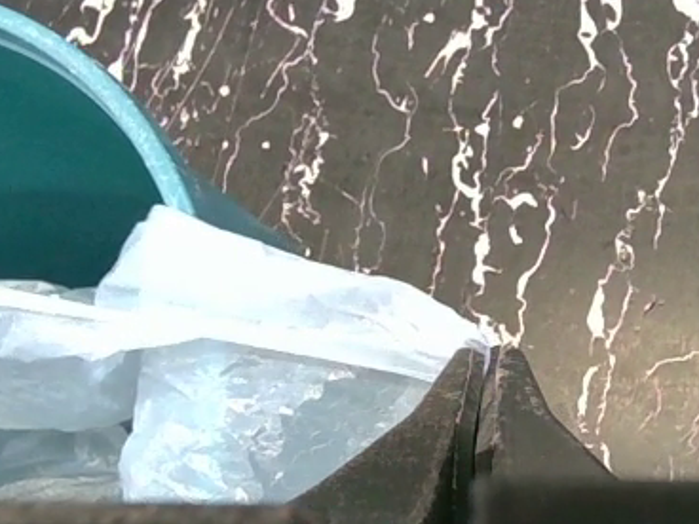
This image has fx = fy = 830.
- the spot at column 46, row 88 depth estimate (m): 0.26
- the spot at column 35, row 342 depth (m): 0.20
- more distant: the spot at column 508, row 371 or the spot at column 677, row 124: spot at column 677, row 124
